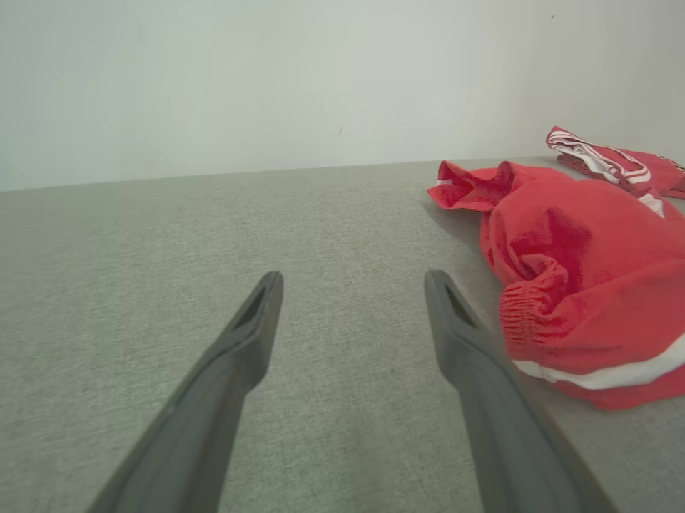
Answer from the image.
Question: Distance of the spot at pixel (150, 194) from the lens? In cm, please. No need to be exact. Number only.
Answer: 34

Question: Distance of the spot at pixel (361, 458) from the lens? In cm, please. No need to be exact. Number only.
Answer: 15

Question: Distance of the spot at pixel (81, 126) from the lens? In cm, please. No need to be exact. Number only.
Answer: 47

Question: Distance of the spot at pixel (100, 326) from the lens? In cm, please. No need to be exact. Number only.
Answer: 19

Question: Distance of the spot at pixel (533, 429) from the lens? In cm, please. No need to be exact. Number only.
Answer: 6

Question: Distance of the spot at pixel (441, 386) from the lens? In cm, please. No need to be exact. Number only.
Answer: 18

